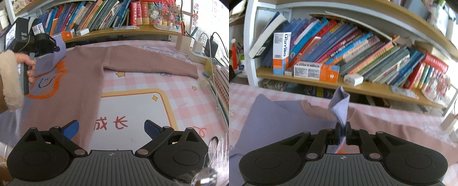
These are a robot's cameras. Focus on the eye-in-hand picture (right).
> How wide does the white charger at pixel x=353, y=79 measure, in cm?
7 cm
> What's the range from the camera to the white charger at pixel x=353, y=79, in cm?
32 cm
